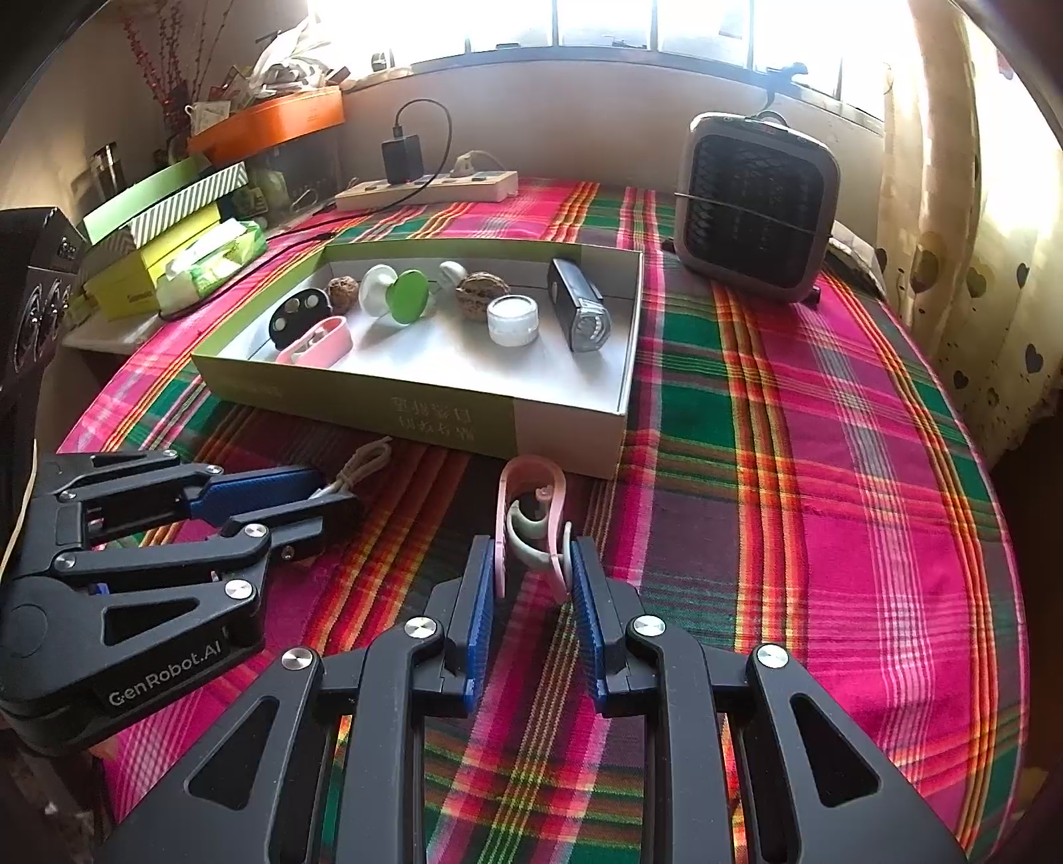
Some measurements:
Suppose the white cap at [511, 313] is moved to where the pink clip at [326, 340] now sits. Which way does it go in the image, right or left?
Answer:
left
Trimming the picture from its right side, which would disappear sooner: the pink clip or the white cap at [511, 313]?
Answer:
the white cap
